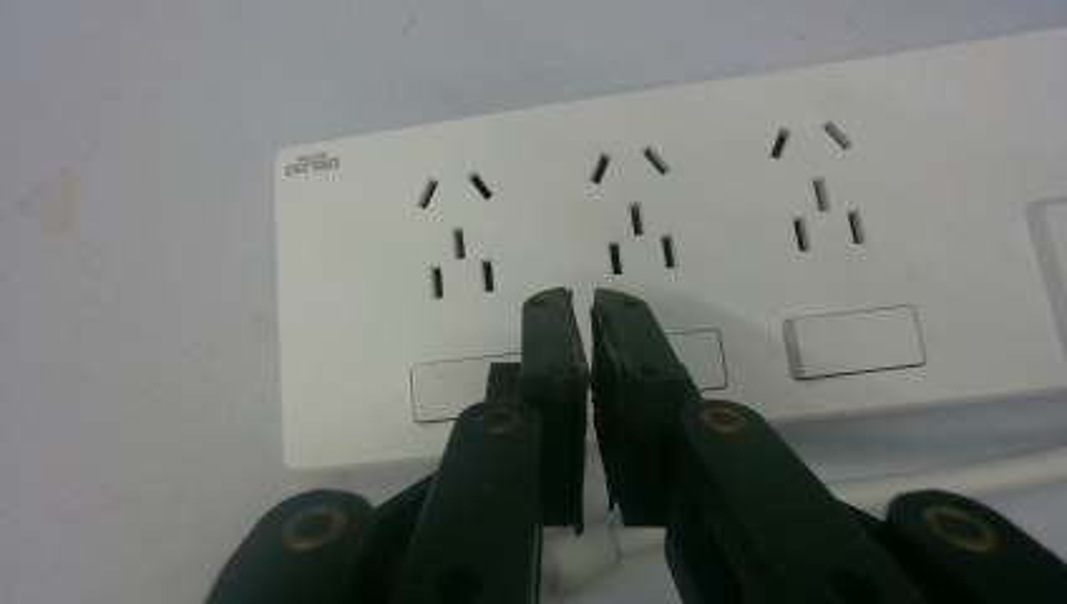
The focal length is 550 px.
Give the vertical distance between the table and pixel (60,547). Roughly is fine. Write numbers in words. zero inches
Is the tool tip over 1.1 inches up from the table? yes
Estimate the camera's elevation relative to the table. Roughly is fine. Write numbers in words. six inches
